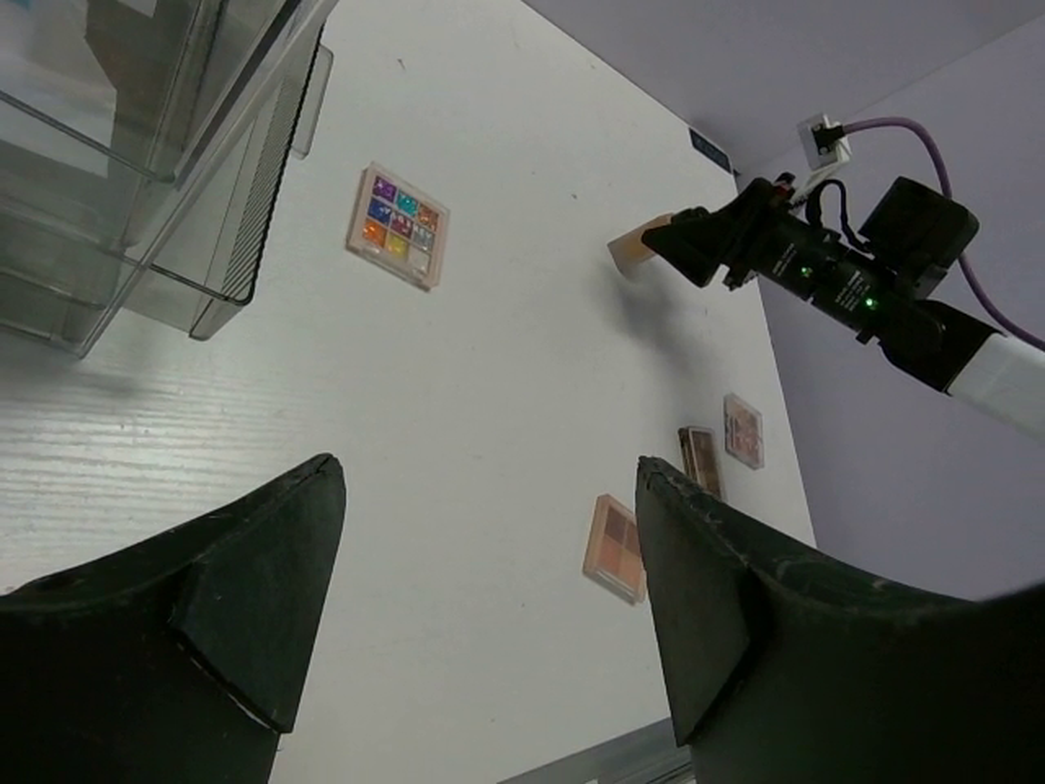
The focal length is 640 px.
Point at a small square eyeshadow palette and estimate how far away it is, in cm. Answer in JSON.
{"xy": [400, 224], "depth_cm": 46.3}
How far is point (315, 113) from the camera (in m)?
0.43
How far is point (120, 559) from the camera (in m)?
0.09
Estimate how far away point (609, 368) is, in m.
0.60
